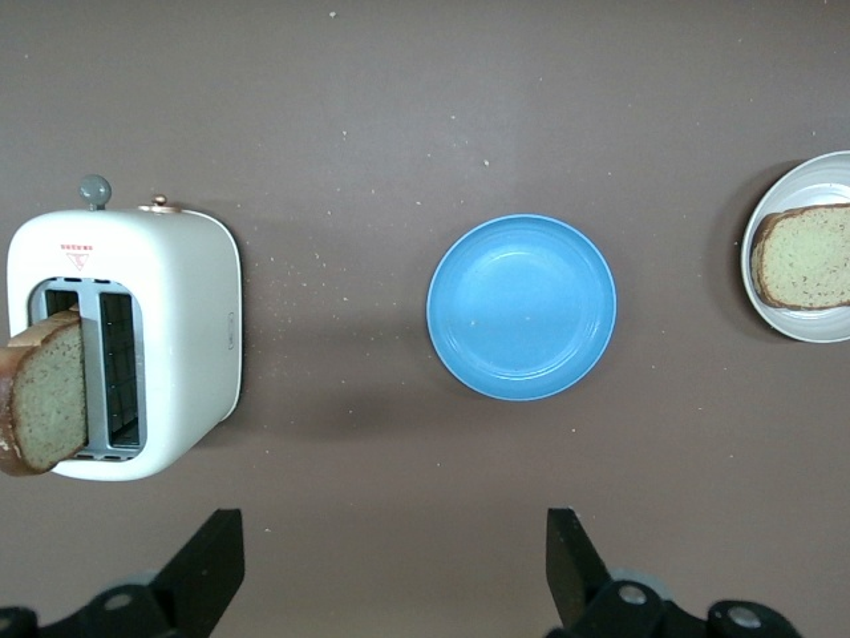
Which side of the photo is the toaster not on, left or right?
Right
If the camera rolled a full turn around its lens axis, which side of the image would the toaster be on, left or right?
Left
